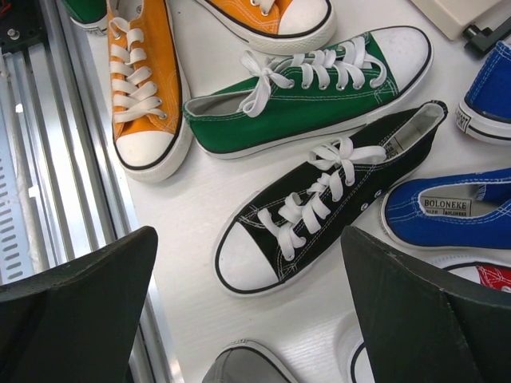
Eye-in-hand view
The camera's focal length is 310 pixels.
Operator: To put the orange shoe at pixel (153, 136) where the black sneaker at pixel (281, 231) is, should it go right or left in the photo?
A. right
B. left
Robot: A.
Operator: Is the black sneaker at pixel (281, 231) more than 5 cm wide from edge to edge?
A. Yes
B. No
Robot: A.
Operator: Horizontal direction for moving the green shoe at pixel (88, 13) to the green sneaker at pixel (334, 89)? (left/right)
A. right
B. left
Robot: A.
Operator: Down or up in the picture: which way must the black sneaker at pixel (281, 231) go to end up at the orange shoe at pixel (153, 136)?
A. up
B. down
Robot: A.
